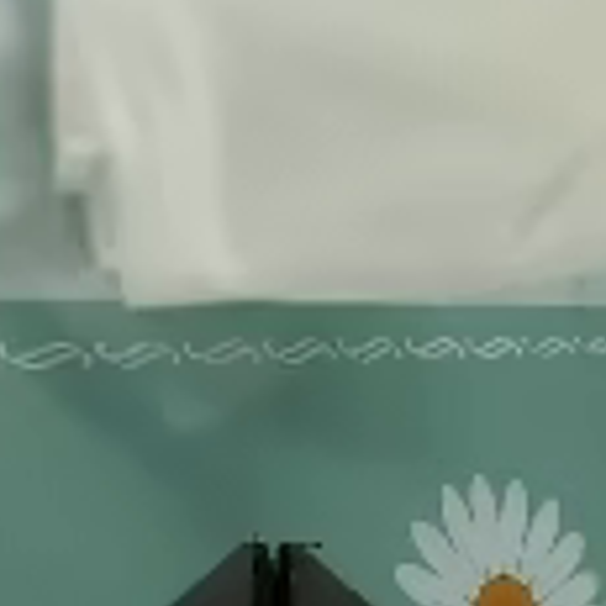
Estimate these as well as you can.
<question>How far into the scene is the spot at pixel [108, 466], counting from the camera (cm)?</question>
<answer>40.8</answer>
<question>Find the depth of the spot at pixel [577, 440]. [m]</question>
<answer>0.550</answer>
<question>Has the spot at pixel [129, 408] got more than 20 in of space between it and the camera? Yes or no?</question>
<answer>No</answer>
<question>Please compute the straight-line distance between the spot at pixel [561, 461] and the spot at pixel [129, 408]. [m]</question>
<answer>0.210</answer>
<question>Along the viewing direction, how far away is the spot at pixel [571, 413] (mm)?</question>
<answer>553</answer>
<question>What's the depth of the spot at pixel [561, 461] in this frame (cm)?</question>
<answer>54.1</answer>
